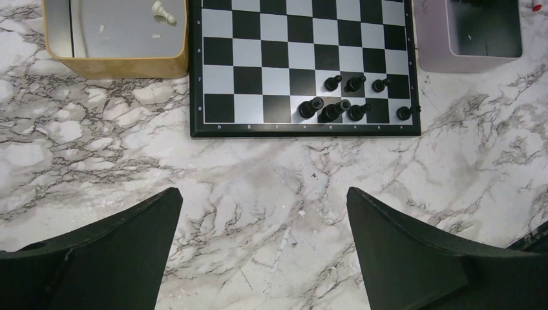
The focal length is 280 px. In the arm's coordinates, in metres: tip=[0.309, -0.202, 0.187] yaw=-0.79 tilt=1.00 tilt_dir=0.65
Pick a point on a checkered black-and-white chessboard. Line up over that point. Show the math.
Checkered black-and-white chessboard: at (271, 45)
Going straight down, the gripper lands at: (237, 193)
Offset right in the picture: about 0.034 m
Offset up in the picture: about 0.166 m
Picture right, in the arm's axes = (cos(yaw), sin(yaw)) = (cos(-0.79), sin(-0.79)) = (0.704, -0.710)
Picture up, in the arm's axes = (-sin(yaw), cos(yaw)) = (0.710, 0.704)
Move = offset right * picture right + offset up * picture up = 0.034 * (0.704, -0.710) + 0.166 * (0.710, 0.704) = (0.142, 0.093) m
New position = tip + move = (0.309, -0.202) + (0.142, 0.093) = (0.451, -0.109) m
Length of the move = sqrt(0.142^2 + 0.093^2) = 0.170 m
Lined up to begin with (within 0.02 m)? 0.170 >= 0.02, so no
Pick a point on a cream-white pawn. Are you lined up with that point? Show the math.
Cream-white pawn: at (166, 16)
Going straight down, the gripper lands at: (237, 193)
Offset right in the picture: about -0.081 m
Offset up in the picture: about 0.192 m
Picture right, in the arm's axes = (cos(yaw), sin(yaw)) = (cos(-0.79), sin(-0.79)) = (0.704, -0.710)
Picture up, in the arm's axes = (-sin(yaw), cos(yaw)) = (0.710, 0.704)
Move = offset right * picture right + offset up * picture up = -0.081 * (0.704, -0.710) + 0.192 * (0.710, 0.704) = (0.079, 0.193) m
New position = tip + move = (0.309, -0.202) + (0.079, 0.193) = (0.388, -0.009) m
Length of the move = sqrt(0.079^2 + 0.193^2) = 0.209 m
Lined up (within 0.02 m)? 0.209 >= 0.02, so no
